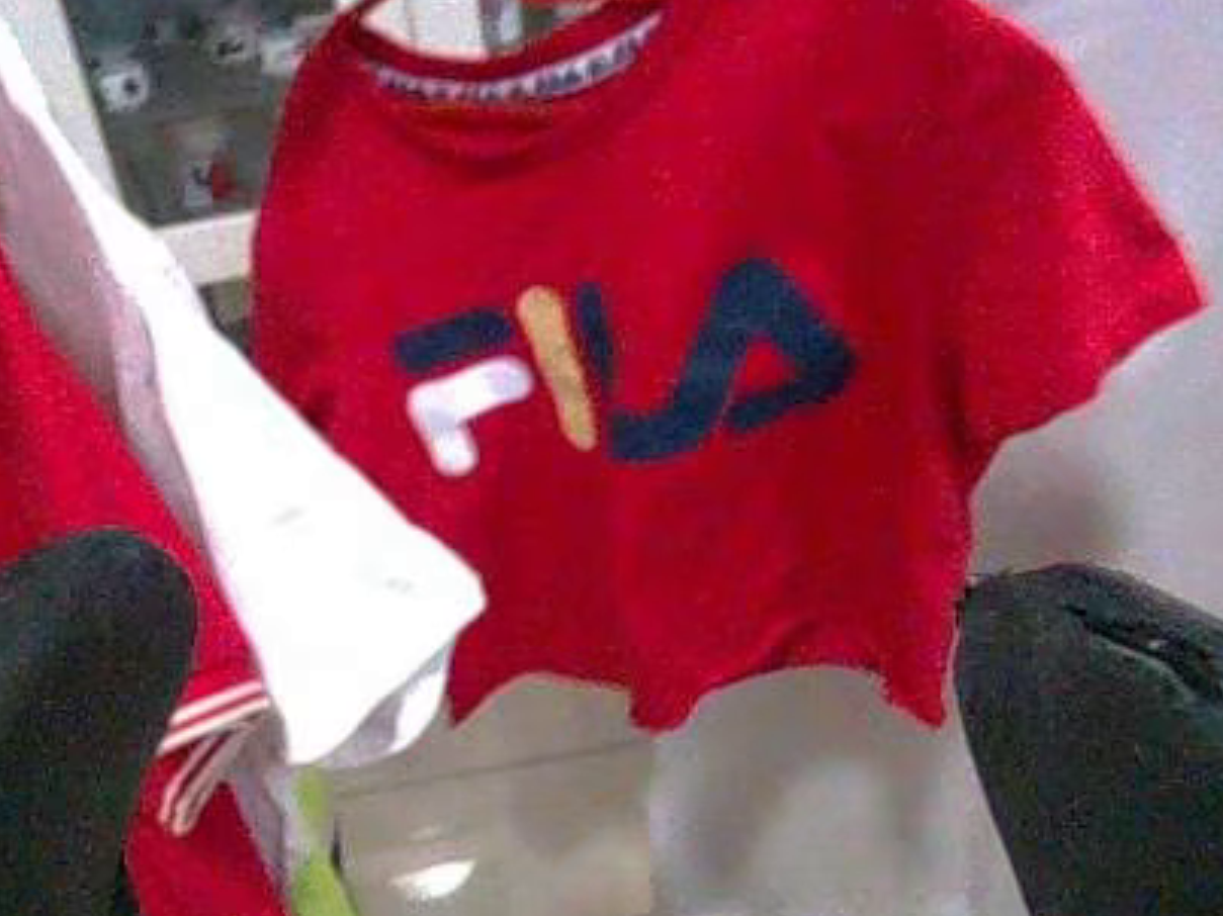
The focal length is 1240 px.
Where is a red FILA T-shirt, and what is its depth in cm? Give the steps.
Pixel: (699, 350)
Edge pixels: (288, 90), (969, 518)
Apparent span = √((969 - 288)² + (518 - 90)²) = 804 px
True span ≈ 36.3 cm
Depth = focal length · true span / apparent span = 1240 · 36.3 / 804 = 56.0 cm
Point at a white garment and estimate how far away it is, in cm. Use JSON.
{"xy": [244, 501], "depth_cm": 37.3}
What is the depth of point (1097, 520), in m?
0.645
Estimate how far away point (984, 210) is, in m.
0.460
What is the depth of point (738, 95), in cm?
48.6
